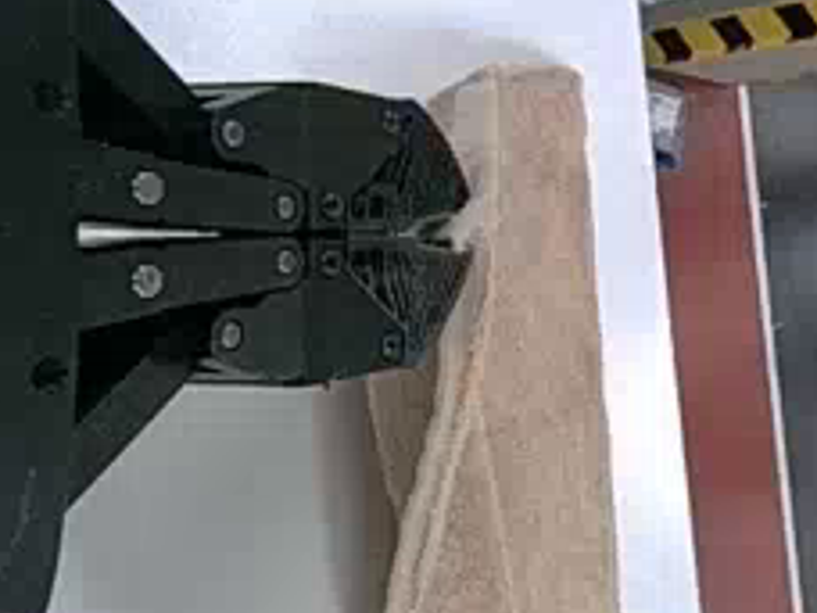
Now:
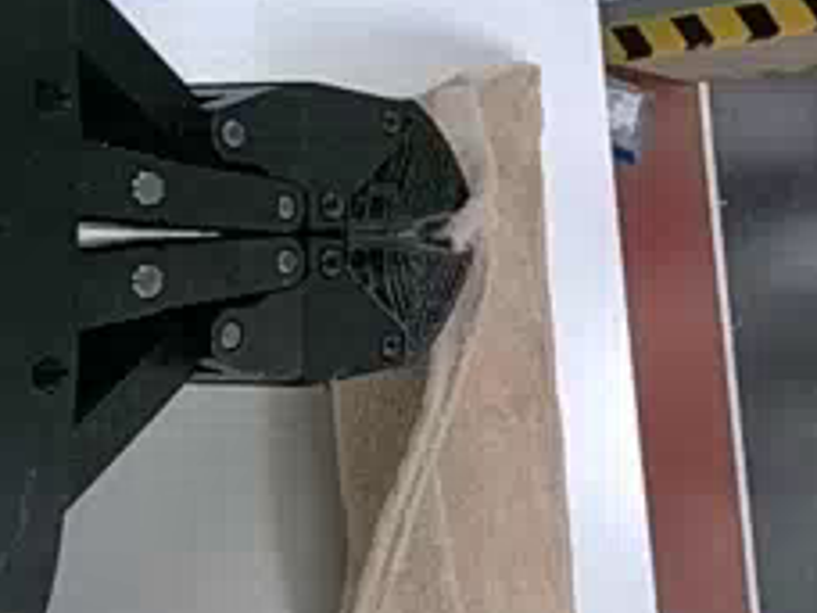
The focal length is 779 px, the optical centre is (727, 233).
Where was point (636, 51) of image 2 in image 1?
[675, 54]
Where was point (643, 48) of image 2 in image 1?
[682, 51]
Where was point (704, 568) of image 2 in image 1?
[746, 573]
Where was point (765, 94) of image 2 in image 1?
[805, 96]
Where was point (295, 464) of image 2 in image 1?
[336, 471]
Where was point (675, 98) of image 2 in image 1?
[715, 101]
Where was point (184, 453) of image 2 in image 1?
[224, 460]
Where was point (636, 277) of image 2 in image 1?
[676, 281]
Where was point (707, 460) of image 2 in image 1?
[749, 464]
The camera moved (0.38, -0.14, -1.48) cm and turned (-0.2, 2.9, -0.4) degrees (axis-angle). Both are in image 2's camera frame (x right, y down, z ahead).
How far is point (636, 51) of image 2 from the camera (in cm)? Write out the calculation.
Match in image 1: (675, 54)
Lens distortion: small
Corrected for the turn = (675, 54) rotated by (0.2, -2.9, 0.4) degrees = (636, 50)
Parallax in y = 50 − 51 = -1 px, too small to triangulate
Depth ≈ 223.0 cm
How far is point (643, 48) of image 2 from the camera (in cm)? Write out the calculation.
Match in image 1: (682, 51)
Lens distortion: small
Corrected for the turn = (682, 51) rotated by (0.2, -2.9, 0.4) degrees = (644, 47)
Parallax in x = 644 − 643 = 1 px, too small to triangulate
Depth ≈ 221.9 cm
